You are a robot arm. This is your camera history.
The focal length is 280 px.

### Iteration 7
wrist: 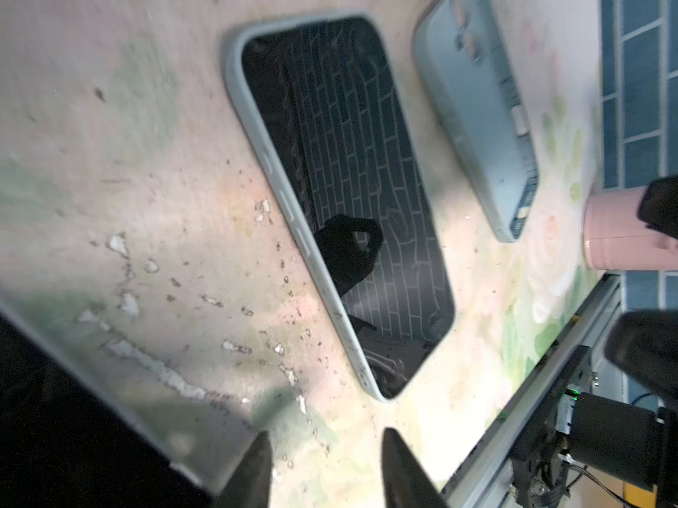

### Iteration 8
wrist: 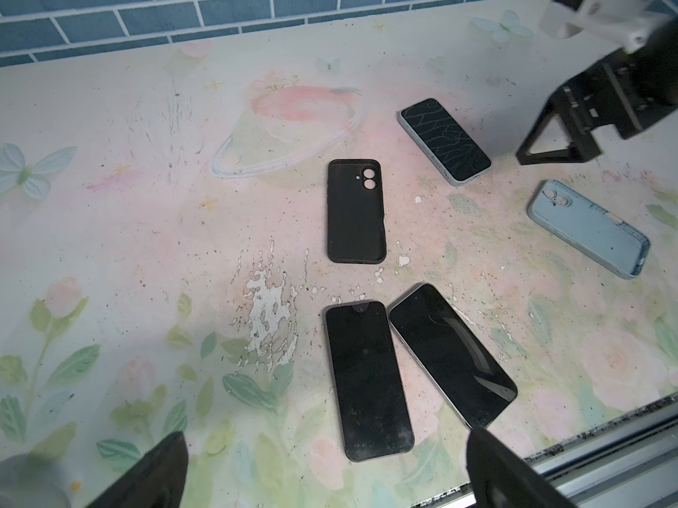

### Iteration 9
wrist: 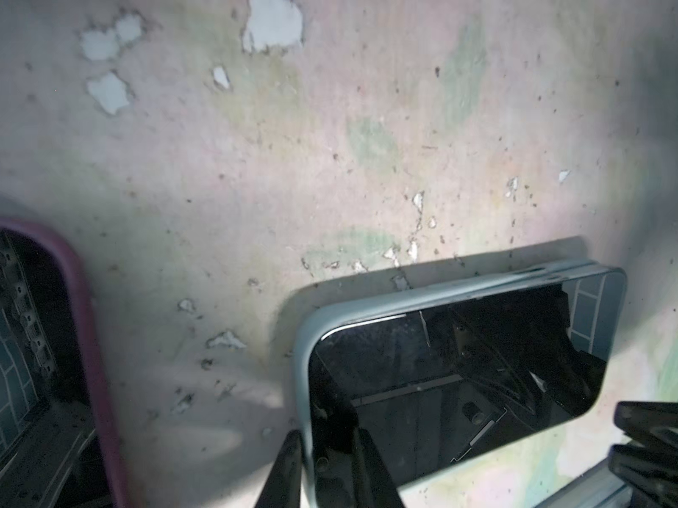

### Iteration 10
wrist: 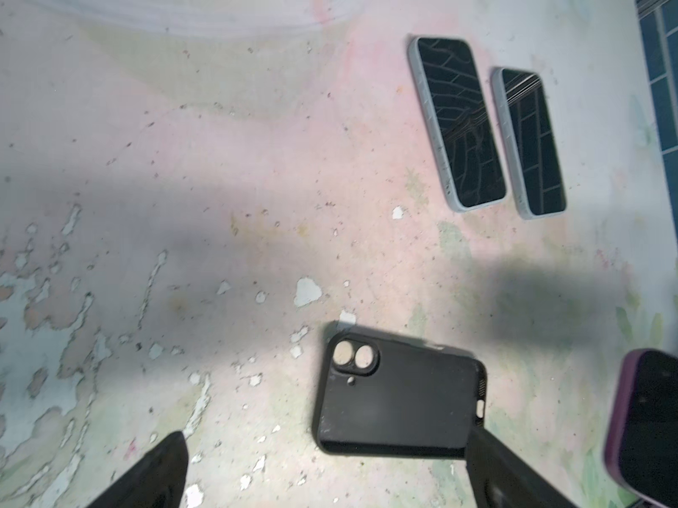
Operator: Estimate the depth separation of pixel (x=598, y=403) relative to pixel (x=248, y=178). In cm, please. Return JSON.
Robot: {"result_cm": 13.1}
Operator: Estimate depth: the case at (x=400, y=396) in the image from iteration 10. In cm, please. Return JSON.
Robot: {"result_cm": 21.2}
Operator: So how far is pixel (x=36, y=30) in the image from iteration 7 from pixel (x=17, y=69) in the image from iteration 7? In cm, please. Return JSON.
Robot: {"result_cm": 1.0}
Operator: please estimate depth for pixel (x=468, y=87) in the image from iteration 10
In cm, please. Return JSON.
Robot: {"result_cm": 28.8}
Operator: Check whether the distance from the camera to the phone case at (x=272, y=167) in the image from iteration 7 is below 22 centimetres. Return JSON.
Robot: {"result": true}
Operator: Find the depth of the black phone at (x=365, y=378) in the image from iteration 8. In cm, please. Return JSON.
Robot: {"result_cm": 29.5}
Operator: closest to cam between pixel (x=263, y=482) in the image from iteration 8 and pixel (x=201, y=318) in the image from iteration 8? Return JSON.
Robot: {"result": "pixel (x=263, y=482) in the image from iteration 8"}
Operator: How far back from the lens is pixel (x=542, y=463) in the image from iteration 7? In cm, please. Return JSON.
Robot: {"result_cm": 24.7}
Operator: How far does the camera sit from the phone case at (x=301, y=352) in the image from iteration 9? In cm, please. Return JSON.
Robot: {"result_cm": 8.1}
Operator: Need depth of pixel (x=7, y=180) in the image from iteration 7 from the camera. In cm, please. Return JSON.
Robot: {"result_cm": 6.4}
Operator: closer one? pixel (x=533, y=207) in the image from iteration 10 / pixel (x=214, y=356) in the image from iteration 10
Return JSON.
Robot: {"result": "pixel (x=214, y=356) in the image from iteration 10"}
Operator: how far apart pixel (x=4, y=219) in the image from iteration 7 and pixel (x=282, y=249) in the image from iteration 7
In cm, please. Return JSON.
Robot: {"result_cm": 7.2}
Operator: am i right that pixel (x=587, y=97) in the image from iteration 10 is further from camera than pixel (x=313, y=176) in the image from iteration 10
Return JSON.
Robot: {"result": true}
